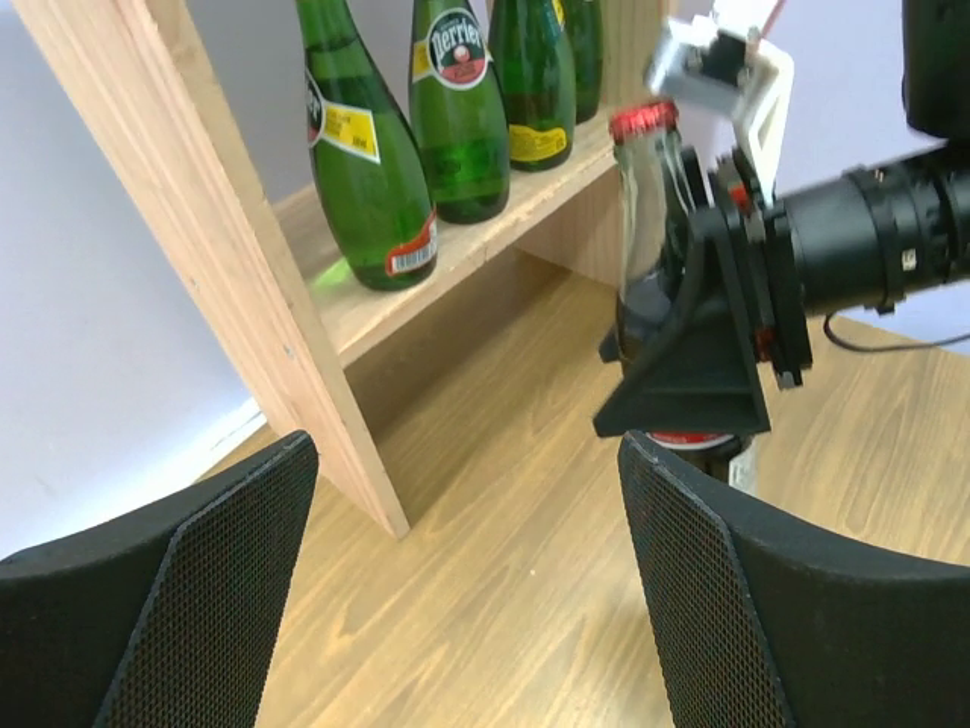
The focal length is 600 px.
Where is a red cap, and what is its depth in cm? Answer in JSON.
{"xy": [658, 114], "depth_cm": 23.2}
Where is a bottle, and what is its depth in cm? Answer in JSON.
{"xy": [369, 173], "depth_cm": 33.4}
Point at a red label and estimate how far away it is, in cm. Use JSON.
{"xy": [416, 254], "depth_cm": 37.9}
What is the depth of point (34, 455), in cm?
50.2
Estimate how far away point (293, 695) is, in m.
0.431
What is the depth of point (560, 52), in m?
0.430
